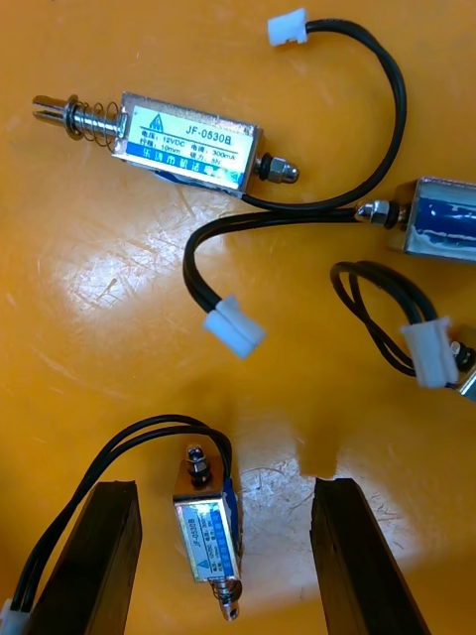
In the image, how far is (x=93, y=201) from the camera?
0.101 metres

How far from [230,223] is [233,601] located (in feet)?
0.360

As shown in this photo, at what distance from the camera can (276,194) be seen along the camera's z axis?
95 millimetres

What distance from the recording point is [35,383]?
0.115m

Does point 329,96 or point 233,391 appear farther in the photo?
point 233,391

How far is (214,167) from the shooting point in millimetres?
82

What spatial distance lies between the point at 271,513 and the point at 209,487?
0.027 meters

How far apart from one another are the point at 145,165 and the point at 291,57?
4.2cm

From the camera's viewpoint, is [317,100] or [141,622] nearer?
[317,100]

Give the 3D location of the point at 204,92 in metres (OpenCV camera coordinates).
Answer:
(-0.006, -0.051, 0.092)

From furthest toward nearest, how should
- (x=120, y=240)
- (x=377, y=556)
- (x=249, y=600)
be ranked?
(x=249, y=600), (x=120, y=240), (x=377, y=556)

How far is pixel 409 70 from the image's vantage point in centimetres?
8.6

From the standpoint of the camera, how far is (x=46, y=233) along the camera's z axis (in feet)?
0.342

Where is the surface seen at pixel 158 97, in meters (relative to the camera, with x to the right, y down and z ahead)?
(-0.017, -0.050, 0.093)

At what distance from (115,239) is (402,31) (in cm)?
8.2

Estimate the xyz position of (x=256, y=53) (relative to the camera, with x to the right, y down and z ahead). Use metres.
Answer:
(0.006, -0.058, 0.088)

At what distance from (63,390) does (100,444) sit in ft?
0.066

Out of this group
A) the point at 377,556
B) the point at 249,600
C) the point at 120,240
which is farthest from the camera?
the point at 249,600

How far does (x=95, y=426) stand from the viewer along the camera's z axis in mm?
116

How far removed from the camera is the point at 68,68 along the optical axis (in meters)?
0.094

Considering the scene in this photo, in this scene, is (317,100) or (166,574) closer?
(317,100)

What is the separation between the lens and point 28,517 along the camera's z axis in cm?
12.7

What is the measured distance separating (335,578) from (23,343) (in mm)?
100
